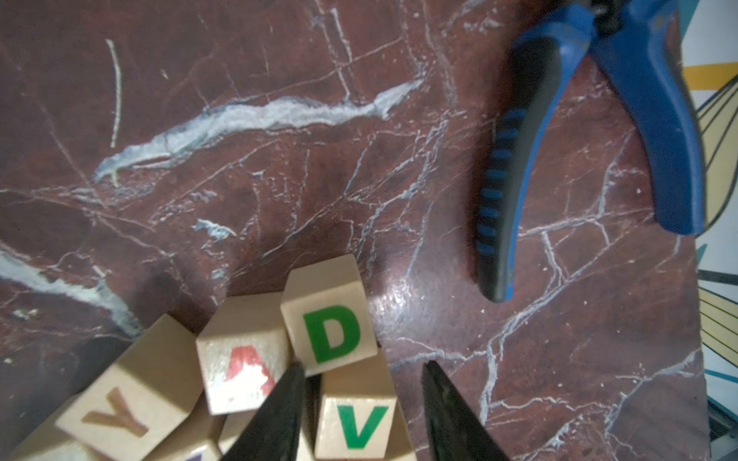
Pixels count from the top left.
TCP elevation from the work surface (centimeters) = 3.3
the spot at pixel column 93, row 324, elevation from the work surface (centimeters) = 0.0
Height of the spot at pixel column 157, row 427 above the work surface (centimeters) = 3.0
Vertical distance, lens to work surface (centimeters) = 11.3
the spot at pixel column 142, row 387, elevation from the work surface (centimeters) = 3.0
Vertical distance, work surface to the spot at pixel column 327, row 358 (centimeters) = 3.0
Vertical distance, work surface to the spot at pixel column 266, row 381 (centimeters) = 3.0
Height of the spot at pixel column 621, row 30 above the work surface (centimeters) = 1.6
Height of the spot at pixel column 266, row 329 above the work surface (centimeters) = 3.0
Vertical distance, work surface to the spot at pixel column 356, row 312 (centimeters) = 3.0
